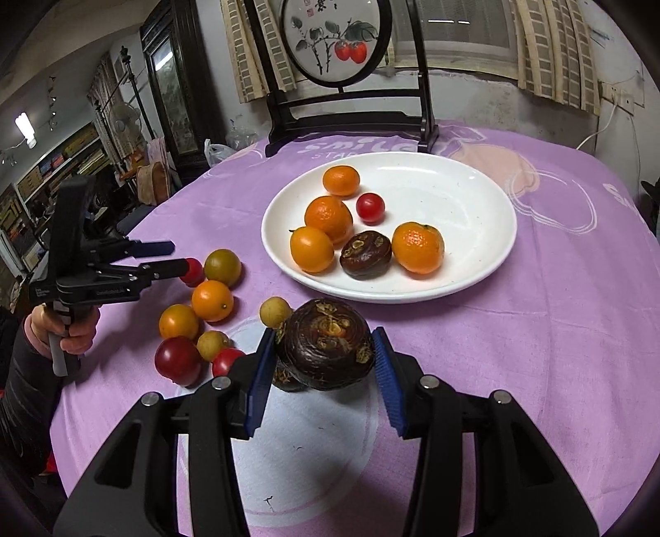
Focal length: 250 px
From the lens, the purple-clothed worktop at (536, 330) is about 136 millimeters away.
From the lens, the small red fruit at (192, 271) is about 245 millimeters away.
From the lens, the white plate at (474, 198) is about 240 millimeters away.
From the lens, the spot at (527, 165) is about 273 millimeters away.
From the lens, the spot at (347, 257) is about 199 millimeters away.
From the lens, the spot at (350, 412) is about 138 millimeters away.
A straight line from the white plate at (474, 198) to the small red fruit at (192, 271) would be 318 millimeters long.
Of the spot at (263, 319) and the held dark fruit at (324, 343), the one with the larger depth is the spot at (263, 319).
